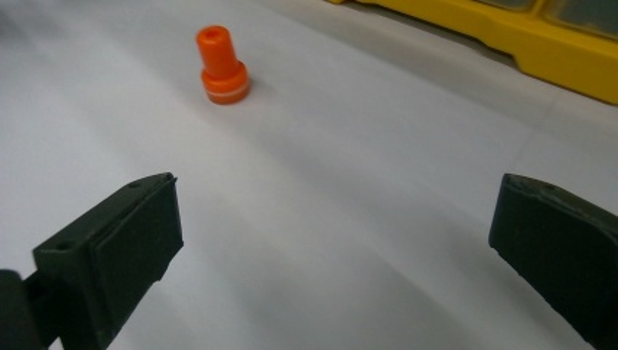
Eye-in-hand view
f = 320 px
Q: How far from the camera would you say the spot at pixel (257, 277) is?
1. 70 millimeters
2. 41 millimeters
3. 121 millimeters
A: 3.
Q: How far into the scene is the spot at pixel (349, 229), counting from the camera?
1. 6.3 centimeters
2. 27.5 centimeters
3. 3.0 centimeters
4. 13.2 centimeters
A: 4.
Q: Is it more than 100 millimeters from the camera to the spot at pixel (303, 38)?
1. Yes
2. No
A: 1.
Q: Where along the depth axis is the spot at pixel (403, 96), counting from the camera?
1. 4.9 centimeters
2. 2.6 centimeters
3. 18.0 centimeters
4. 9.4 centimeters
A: 3.
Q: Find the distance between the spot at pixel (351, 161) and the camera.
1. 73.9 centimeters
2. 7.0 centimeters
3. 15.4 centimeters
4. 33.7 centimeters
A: 3.
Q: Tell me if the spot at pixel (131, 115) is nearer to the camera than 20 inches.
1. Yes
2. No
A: 1.
